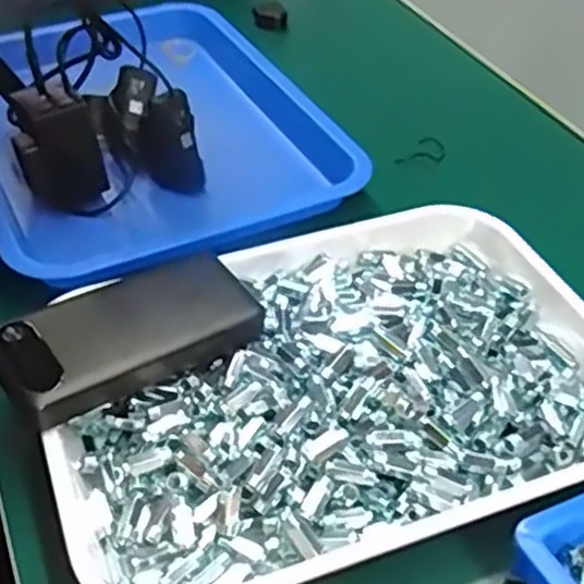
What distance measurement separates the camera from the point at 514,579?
0.405 meters

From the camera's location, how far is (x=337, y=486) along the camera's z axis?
40.7 centimetres

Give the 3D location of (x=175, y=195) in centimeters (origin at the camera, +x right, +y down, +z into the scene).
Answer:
(-9.9, -8.1, 64.2)

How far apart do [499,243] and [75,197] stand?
12.94 inches

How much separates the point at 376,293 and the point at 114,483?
214 mm

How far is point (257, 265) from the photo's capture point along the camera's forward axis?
1.716 feet

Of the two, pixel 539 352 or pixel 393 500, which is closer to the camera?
pixel 393 500

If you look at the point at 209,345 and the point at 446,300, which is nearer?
the point at 209,345

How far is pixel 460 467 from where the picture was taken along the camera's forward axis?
1.371 feet

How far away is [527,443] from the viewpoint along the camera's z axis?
0.432 m

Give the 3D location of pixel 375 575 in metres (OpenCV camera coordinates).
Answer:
(0.046, 0.156, 0.408)

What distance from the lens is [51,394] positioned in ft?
1.293

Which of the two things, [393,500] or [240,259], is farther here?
[240,259]

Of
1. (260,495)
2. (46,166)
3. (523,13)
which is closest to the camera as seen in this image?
(260,495)

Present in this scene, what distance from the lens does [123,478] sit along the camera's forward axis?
409 millimetres

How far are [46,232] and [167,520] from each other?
0.990 feet

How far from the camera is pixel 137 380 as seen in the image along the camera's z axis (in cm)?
43.0

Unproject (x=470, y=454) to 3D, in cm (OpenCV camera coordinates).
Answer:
(10.0, 9.2, 42.3)

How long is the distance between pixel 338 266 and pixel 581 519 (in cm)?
23.0

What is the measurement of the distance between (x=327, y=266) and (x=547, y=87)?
35.5cm

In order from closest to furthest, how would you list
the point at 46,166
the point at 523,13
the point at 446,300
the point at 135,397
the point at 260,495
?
the point at 260,495 → the point at 135,397 → the point at 446,300 → the point at 46,166 → the point at 523,13

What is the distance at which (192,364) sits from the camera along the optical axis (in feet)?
1.466

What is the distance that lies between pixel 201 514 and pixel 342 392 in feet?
0.350
